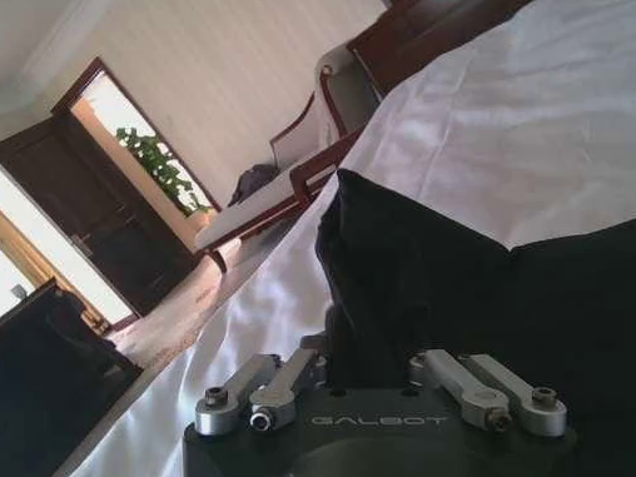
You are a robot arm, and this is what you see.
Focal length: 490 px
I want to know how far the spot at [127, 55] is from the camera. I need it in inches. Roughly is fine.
That's 166 in.

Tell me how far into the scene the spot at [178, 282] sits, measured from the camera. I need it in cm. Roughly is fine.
Roughly 509 cm.

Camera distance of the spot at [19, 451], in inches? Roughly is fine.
Approximately 105 in.

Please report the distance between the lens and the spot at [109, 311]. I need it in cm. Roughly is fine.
Roughly 479 cm.

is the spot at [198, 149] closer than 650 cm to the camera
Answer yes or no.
Yes

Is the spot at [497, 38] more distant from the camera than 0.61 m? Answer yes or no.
Yes

